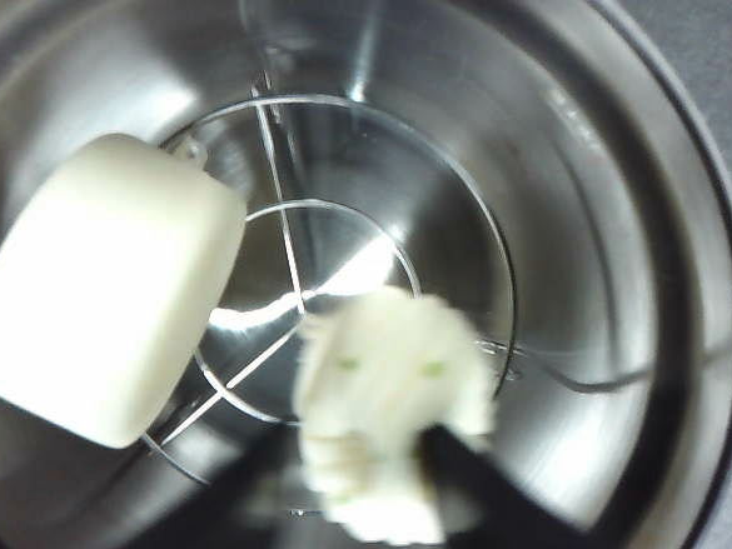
How big is the sideways gap from the hand to the smooth bun near <103, 288>, and which way?
Left 45 mm
what move, relative to the hand itself, reaches the ridged bun near <391, 414>
Right 6 mm, up 12 mm, back 11 mm
what depth is the smooth bun near <103, 288> at
About 99 mm
